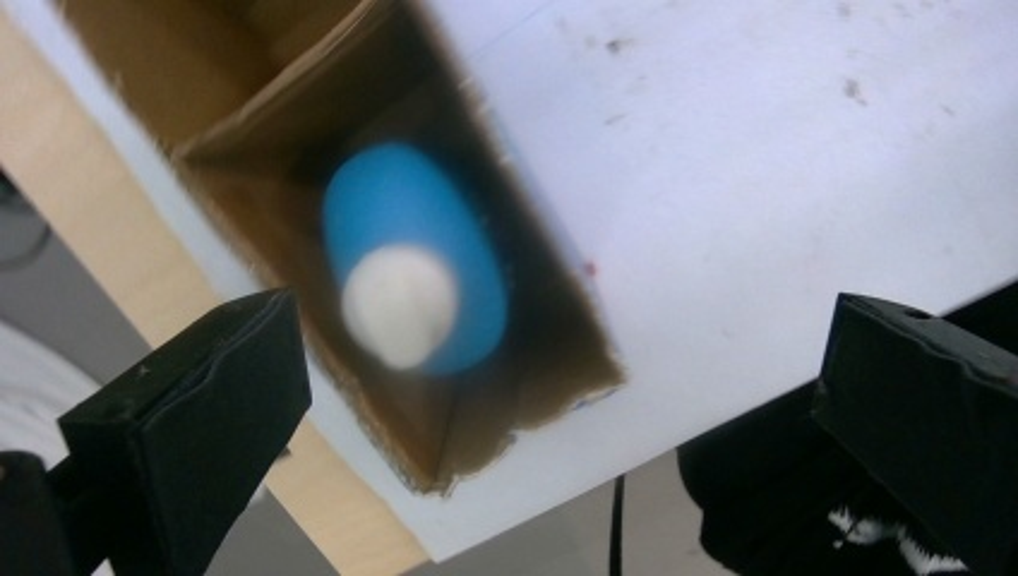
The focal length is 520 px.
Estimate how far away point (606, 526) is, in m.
1.14
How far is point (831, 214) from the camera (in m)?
0.33
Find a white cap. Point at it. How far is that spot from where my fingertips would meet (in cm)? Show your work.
Where the fingertips would meet: pixel (553, 323), depth ≈ 11.4 cm
White cap: pixel (402, 296), depth ≈ 14.7 cm
Ahead = object depth - fingertip depth = 14.7 - 11.4 = 3.3 cm
Right of the fingertips ≈ -4.0 cm
Down from the fingertips ≈ -0.5 cm
Total distance = √(ahead² + right² + down²) = √(3.3² + (-4.0)² + (-0.5)²) = 5.2 cm
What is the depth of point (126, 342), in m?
1.06
